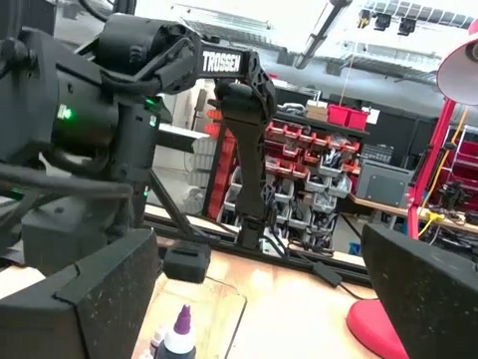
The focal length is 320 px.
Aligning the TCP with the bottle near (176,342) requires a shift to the left.
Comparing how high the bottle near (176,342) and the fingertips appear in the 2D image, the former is lower.
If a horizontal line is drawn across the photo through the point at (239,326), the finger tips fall above it.
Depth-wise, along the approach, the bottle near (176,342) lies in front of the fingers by 11.5 centimeters.
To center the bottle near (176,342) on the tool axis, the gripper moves 5.9 centimeters left and 17.3 centimeters down.
